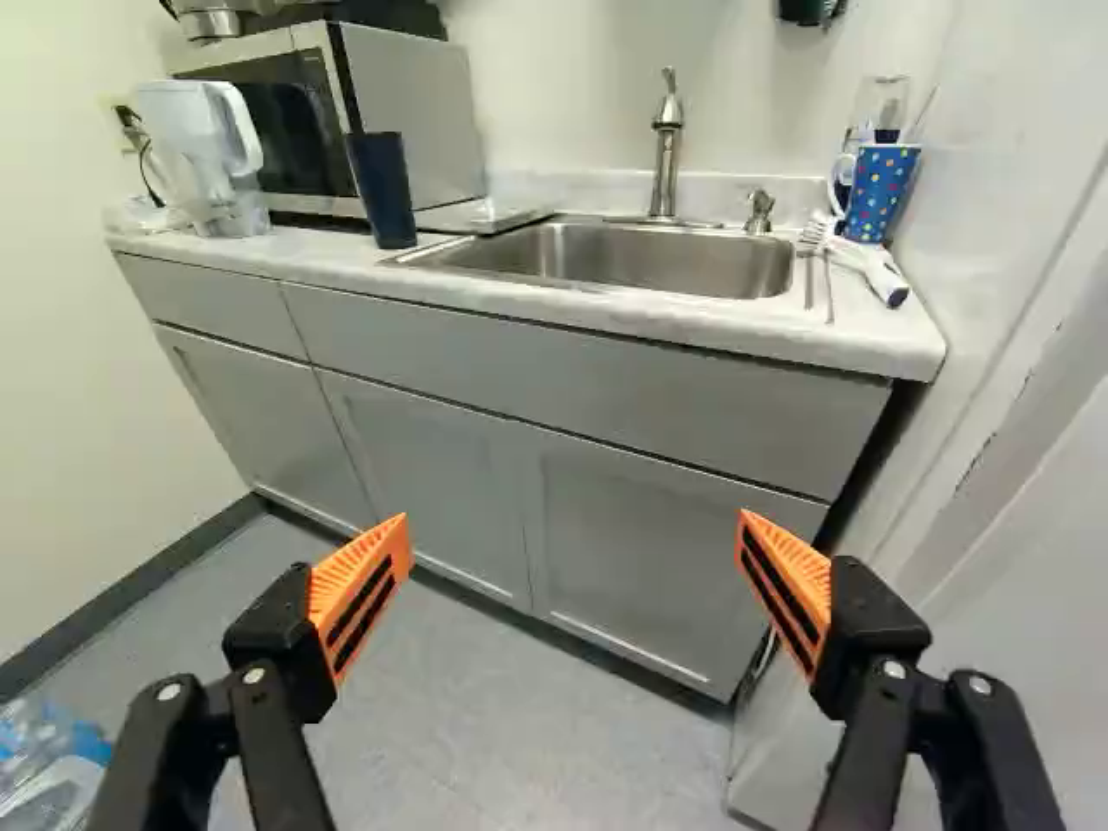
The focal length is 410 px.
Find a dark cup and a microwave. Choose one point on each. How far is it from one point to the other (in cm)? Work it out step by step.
Dark cup: at (374, 154), depth: about 61.2 cm
Microwave: at (317, 78), depth: about 67.7 cm
Offset across the image: about 22.4 cm
Depth offset = 67.7 - 61.2 = 6.5 cm
Distance = sqrt(offset across the image^2 + depth offset^2) = sqrt(22.4^2 + 6.5^2) = 23.3 cm
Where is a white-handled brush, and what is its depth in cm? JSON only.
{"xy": [871, 260], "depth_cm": 50.3}
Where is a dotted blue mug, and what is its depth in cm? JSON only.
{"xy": [883, 168], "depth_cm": 61.8}
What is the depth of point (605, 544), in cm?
70.8
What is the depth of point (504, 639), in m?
0.95
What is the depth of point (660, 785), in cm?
73.2
